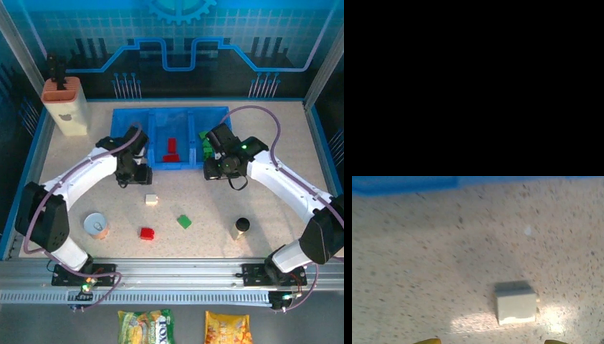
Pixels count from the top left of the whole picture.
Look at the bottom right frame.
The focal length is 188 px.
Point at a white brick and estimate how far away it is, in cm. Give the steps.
Pixel: (516, 302)
Edges: (496, 308), (536, 305)
Span in pixels = √((536 - 496)² + (308 - 305)²) = 40 px
Physical span ≈ 3.9 cm
Distance = focal length × physical span / span in pixels = 188 × 3.9 / 40 = 18.3 cm
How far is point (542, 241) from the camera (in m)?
0.182
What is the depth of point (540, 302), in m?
0.199
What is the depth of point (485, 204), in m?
0.167
